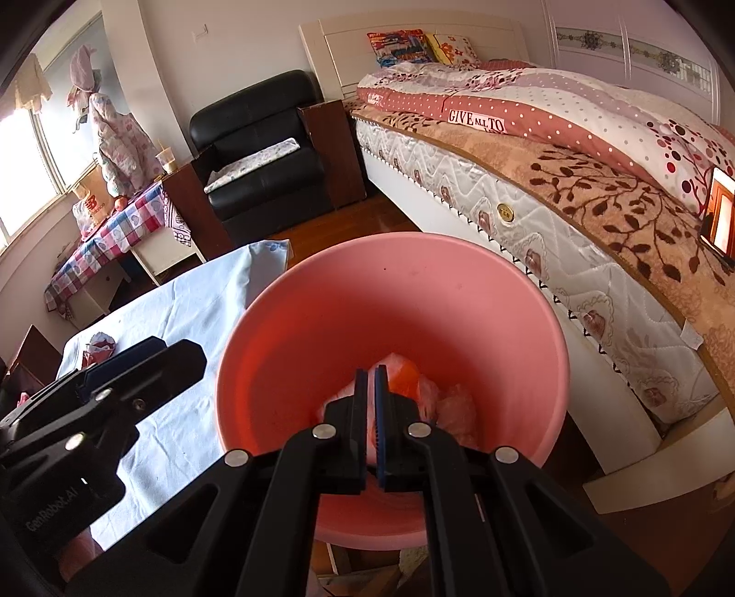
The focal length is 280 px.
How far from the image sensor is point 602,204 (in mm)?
254

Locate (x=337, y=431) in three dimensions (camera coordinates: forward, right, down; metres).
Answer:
(0.080, -0.010, 0.039)

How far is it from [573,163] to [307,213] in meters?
1.205

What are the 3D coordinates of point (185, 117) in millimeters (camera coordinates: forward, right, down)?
(1267, -1204, -1218)

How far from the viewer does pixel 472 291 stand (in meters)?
0.228

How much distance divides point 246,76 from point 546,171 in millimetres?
1868

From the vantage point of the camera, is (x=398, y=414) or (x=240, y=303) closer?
(x=398, y=414)

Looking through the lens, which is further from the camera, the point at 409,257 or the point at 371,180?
the point at 371,180

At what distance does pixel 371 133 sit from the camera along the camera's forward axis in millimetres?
984

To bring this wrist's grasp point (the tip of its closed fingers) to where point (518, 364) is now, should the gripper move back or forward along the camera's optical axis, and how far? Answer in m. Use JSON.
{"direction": "forward", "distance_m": 0.059}

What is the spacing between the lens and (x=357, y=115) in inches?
39.80

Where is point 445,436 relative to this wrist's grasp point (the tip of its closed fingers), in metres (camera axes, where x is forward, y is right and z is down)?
(-0.054, 0.022, 0.003)

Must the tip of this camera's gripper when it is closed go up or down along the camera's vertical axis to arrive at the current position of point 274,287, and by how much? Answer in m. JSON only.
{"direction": "up", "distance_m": 0.049}

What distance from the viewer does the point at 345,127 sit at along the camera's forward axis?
1.099 metres

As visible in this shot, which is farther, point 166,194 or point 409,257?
point 166,194

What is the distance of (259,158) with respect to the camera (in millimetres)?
1168

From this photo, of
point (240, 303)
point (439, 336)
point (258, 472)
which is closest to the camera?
point (258, 472)

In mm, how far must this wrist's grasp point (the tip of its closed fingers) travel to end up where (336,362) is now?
162

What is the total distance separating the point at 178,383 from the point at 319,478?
0.068 metres

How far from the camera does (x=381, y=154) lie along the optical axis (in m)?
0.968

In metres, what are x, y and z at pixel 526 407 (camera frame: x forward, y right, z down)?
(0.159, 0.105, 0.069)

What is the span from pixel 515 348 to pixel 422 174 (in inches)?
26.12

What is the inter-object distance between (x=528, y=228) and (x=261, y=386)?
45.6 cm

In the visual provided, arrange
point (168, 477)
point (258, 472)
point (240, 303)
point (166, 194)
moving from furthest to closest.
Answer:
point (166, 194) > point (240, 303) > point (168, 477) > point (258, 472)

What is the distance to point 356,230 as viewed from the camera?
1222 mm

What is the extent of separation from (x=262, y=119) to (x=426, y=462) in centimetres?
181.3

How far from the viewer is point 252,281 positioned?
0.928ft
